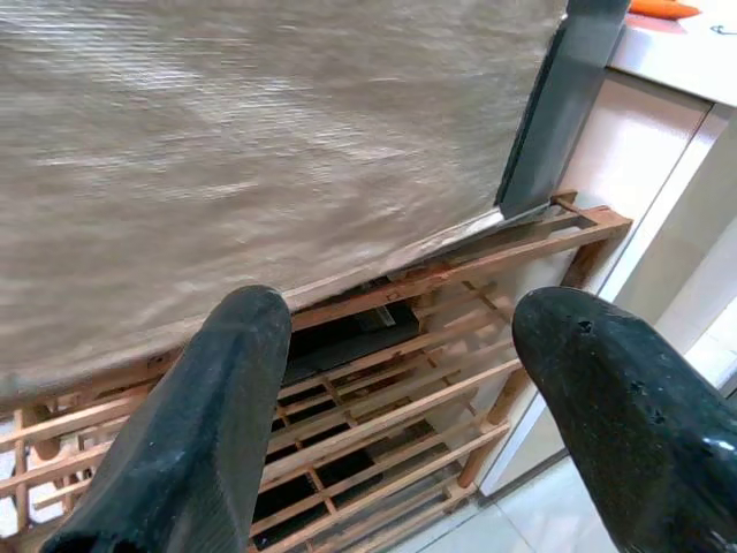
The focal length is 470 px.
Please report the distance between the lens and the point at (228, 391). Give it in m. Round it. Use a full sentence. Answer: Seen from the camera, the point at (228, 391) lies at a depth of 0.06 m.
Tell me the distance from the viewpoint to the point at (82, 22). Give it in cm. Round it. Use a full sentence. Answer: The point at (82, 22) is at a depth of 16 cm.
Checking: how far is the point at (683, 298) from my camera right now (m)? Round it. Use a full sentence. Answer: Relative to the camera, the point at (683, 298) sits at a depth of 0.64 m.
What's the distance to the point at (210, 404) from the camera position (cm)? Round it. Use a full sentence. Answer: The point at (210, 404) appears at a camera distance of 6 cm.
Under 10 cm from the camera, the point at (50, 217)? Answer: no
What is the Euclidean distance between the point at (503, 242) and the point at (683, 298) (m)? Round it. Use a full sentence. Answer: The straight-line distance between the point at (503, 242) and the point at (683, 298) is 0.40 m.
